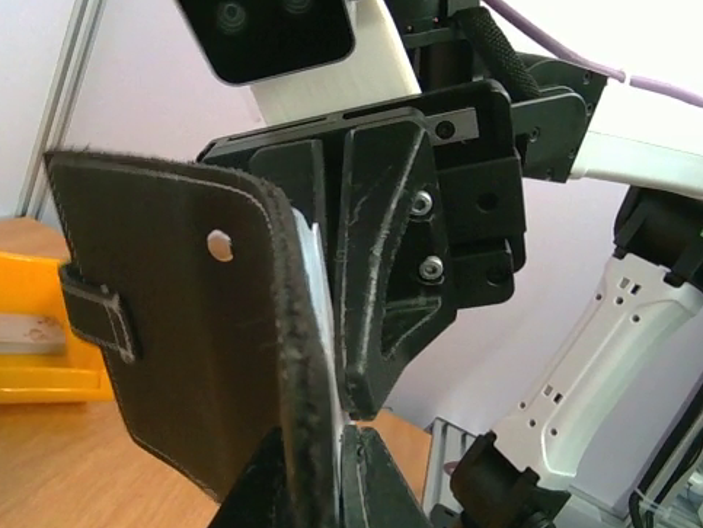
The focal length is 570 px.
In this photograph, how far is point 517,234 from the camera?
18.5 cm

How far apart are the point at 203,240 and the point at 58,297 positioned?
59.4 cm

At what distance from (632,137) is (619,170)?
0.021m

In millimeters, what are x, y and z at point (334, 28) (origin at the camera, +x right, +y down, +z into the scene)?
(-5, -62, 149)

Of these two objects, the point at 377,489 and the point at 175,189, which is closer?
the point at 377,489

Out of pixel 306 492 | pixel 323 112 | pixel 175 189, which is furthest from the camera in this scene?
pixel 323 112

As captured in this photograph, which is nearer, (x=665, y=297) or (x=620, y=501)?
(x=665, y=297)

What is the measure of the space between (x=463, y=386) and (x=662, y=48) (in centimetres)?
49.5

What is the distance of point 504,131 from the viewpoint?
173 mm

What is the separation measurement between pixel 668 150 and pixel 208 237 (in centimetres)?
33.1

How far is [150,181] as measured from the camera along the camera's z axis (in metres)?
0.118

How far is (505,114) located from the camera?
0.170m

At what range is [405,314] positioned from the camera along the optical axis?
6.31 inches

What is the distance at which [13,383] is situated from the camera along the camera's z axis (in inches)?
18.64

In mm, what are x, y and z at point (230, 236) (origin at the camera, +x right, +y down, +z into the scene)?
(-23, -5, 105)

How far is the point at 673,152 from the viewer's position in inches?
13.87

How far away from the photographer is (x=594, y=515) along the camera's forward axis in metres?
0.763

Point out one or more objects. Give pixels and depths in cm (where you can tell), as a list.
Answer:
- trays (32, 378): 48.4 cm
- whitish card (319, 291)
- wallet (192, 335)
